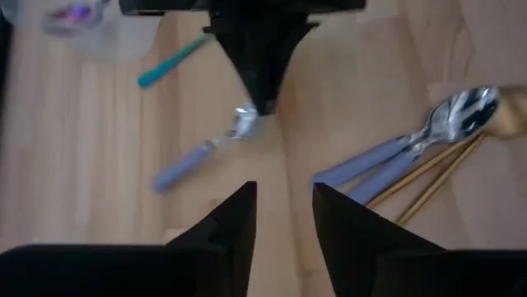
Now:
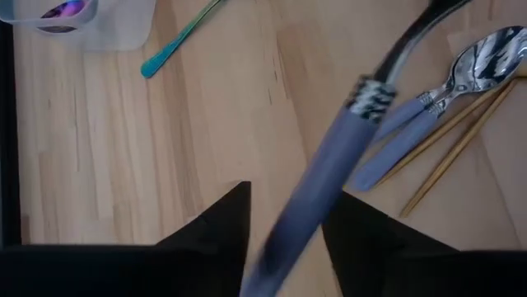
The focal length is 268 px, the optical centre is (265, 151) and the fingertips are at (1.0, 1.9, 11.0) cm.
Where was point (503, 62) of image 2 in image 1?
[473, 117]
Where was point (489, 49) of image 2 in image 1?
[461, 104]
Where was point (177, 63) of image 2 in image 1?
[174, 77]
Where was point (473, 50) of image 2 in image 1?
[448, 104]
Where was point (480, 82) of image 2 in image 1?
[453, 133]
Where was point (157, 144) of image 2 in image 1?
[144, 152]
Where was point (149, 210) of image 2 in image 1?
[127, 217]
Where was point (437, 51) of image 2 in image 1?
[418, 99]
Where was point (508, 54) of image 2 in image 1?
[478, 111]
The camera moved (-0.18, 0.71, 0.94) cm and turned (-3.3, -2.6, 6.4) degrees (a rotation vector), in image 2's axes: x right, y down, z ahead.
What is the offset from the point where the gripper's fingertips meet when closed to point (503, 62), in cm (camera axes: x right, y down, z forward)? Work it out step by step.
Same point in image 1: (473, 117)
Lens distortion: small
Without the rotation = (473, 117) rotated by (3.3, 2.6, -6.4) degrees = (490, 75)
Disparity in x = 490 − 503 = -13 px
Pixels from centre = 490 − 265 = 225 px
Depth = (focal length × move right − pixels from centre × move ahead) / disparity = (268 × (-0.18) − 225 × 0.94) / (-13) = (-48.24 − 211.5) / (-13) = -259.74 / (-13) = 20.0 cm
Right of the camera ≈ 18.0 cm
Down from the camera ≈ -6.7 cm
Offset = (right, down, depth) − fingertips = (18.0, -6.7, 20.0) − (1.0, 1.9, 11.0) = (17.0, -8.6, 9.0) cm
If I closed now, would that point be between the fingertips? no
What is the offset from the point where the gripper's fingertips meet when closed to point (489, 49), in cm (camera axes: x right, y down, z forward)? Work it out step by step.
Same point in image 1: (461, 104)
Lens distortion: small
Without the rotation = (461, 104) rotated by (3.3, 2.6, -6.4) degrees = (476, 63)
Disparity in y = 63 − 49 = 14 px
Pixels from centre = 63 − 151 = -88 px
Depth = (focal length × move down − pixels from centre × move ahead) / disparity = (268 × 0.71 − (-88) × 0.94) / 14 = (190.28 − (-82.72)) / 14 = 273 / 14 = 19.5 cm
Right of the camera ≈ 16.6 cm
Down from the camera ≈ -7.5 cm
Offset = (right, down, depth) − fingertips = (16.6, -7.5, 19.5) − (1.0, 1.9, 11.0) = (15.6, -9.4, 8.5) cm
If I closed now, would that point be between the fingertips? no
